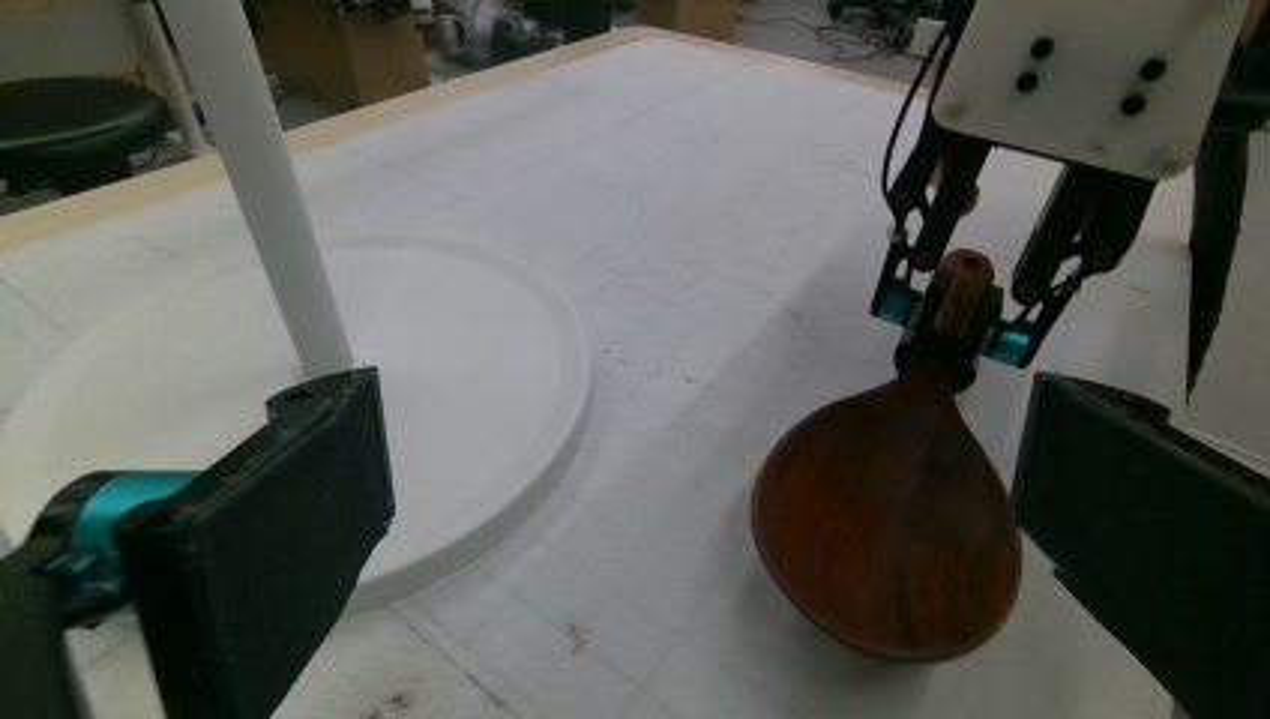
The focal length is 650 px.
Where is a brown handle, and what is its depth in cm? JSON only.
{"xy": [968, 268], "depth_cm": 23.4}
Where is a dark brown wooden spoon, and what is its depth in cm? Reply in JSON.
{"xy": [879, 507], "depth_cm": 18.9}
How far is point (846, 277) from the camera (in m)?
0.35
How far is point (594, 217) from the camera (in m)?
0.39
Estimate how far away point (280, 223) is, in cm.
21.2
